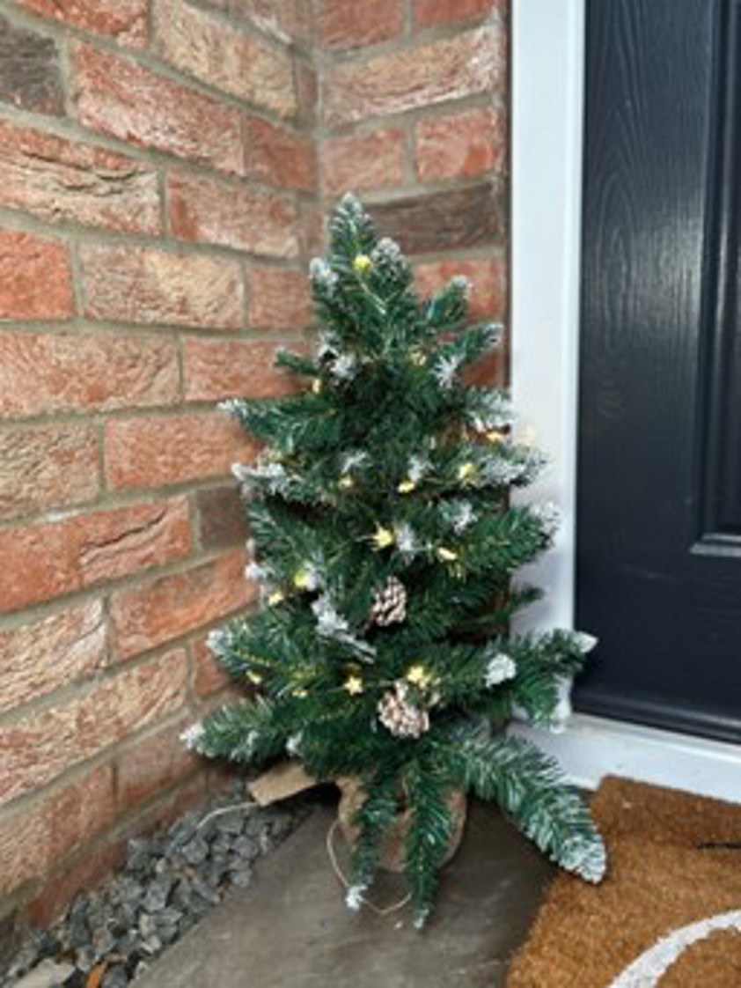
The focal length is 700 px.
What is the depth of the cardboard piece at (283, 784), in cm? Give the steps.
Edge pixels: (250, 797), (306, 772)
Actual size ≈ 8.4 cm
Apparent size = √((306 - 250)² + (797 - 772)²) = 61 px
Distance = focal length × actual size / apparent size = 700 × 8.4 / 61 = 96.4 cm
